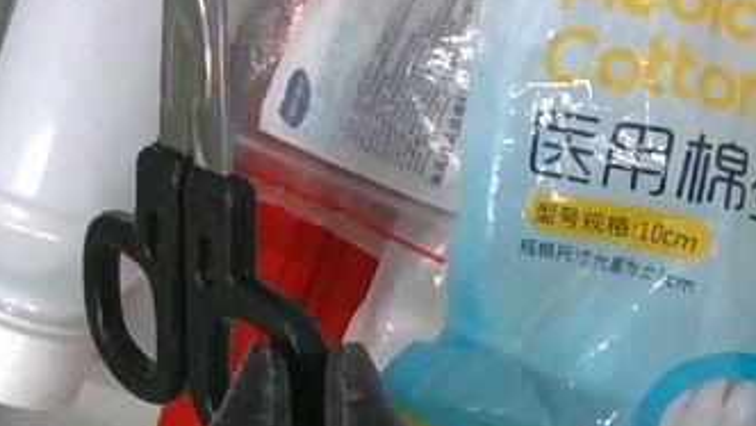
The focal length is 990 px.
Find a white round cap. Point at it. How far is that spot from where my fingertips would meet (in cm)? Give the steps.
Where the fingertips would meet: at (310, 361), depth: about 15.0 cm
White round cap: at (17, 363), depth: about 20.1 cm
Forward = object depth - fingertip depth = 20.1 - 15.0 = 5.1 cm
Right of the fingertips: about -6.0 cm
Down from the fingertips: about 0.6 cm
Straight-line distance = sqrt(forward^2 + right^2 + down^2) = sqrt(5.1^2 + (-6.0)^2 + 0.6^2) = 7.9 cm
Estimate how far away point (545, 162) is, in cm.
15.3
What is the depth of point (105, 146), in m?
0.19
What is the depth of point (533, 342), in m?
0.15
